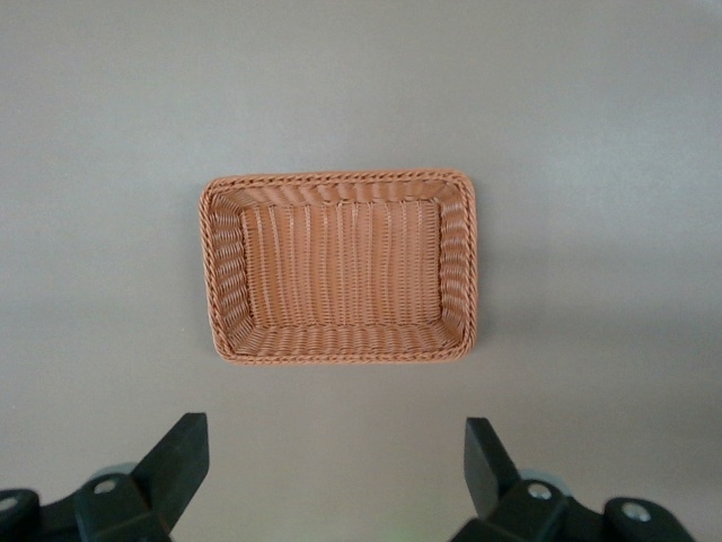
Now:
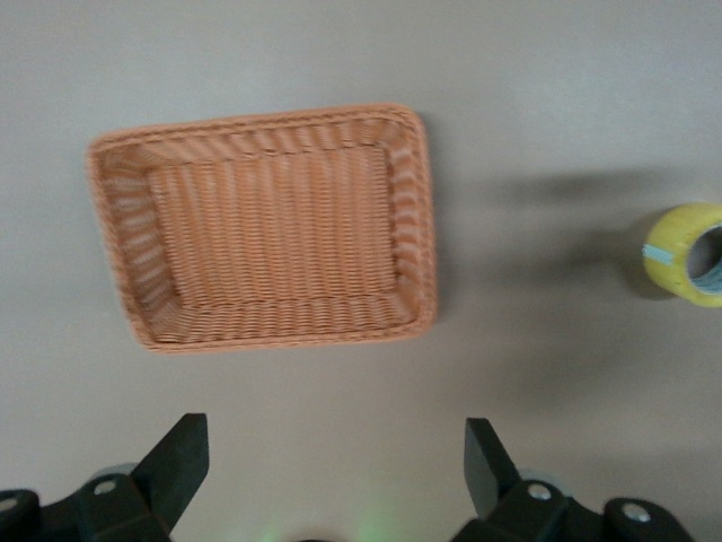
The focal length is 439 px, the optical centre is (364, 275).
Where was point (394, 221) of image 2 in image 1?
[441, 263]
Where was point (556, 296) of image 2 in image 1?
[574, 334]
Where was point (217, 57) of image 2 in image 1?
[308, 125]
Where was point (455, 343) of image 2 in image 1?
[486, 372]
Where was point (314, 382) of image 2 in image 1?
[360, 400]
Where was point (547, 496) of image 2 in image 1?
on the gripper
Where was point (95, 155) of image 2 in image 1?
[208, 195]
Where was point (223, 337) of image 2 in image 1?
[291, 352]
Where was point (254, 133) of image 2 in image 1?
[336, 185]
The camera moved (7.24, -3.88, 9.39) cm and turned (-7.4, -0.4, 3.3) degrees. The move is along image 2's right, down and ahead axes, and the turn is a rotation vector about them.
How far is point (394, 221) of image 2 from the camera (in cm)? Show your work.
Same point in image 1: (441, 263)
Lens distortion: small
Without the rotation = (441, 263) rotated by (7.4, 0.4, -3.3) degrees = (443, 201)
Shift in x = 443 − 394 = 49 px
Pixels from centre = 443 − 364 = 79 px
Depth = (focal length × move right − pixels from centre × move ahead) / shift = (439 × 7.24 − 79 × 9.39) / 49 = (3178.36 − 741.81) / 49 = 2436.55 / 49 = 49.7 cm
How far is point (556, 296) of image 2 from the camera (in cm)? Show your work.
Same point in image 1: (574, 334)
Lens distortion: small
Without the rotation = (574, 334) rotated by (7.4, 0.4, -3.3) degrees = (578, 265)
Shift in y = 265 − 296 = -31 px
Pixels from centre = 265 − 275 = -10 px
Depth = (focal length × move down − pixels from centre × move ahead) / shift = (439 × (-3.88) − (-10) × 9.39) / (-31) = (-1703.32 − (-93.9)) / (-31) = -1609.42 / (-31) = 51.9 cm
